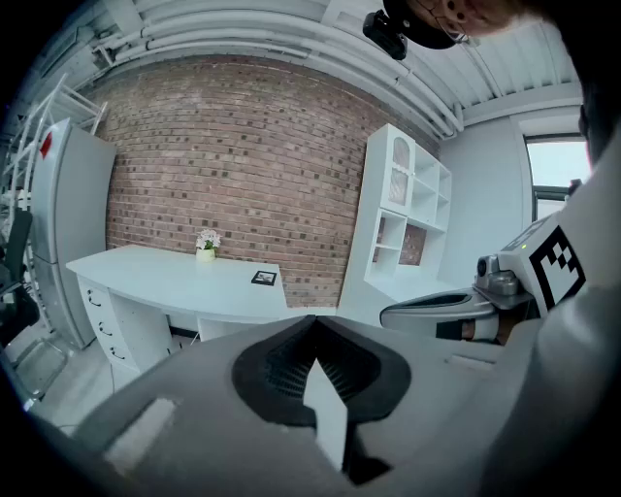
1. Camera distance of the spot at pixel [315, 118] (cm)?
around 95.0 centimetres
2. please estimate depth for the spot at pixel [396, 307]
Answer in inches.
around 5.1 inches
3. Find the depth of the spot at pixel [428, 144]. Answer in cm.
around 136.2 centimetres
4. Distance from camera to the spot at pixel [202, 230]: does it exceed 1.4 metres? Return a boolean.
false
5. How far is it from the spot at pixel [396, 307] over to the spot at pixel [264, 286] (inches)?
around 24.6 inches
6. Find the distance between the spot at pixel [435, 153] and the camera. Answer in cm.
around 142.2 centimetres
